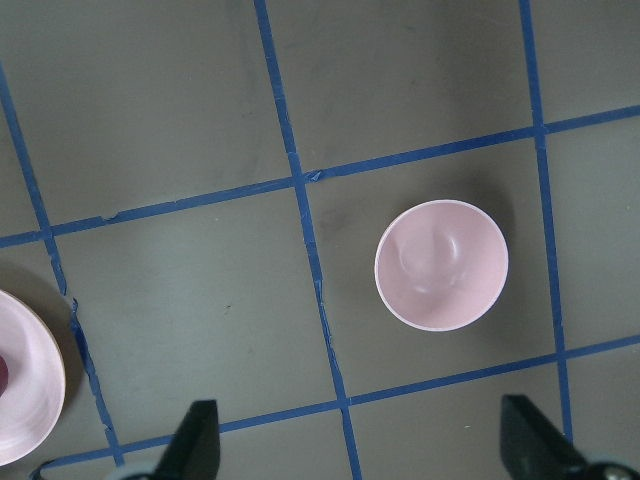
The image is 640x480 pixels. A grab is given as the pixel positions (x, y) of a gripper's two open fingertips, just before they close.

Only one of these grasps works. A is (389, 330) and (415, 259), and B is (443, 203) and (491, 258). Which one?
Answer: A

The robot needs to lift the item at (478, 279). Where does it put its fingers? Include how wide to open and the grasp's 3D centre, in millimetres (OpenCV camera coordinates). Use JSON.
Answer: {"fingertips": [[443, 246], [481, 201]], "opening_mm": 54, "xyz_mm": [131, -16, 432]}

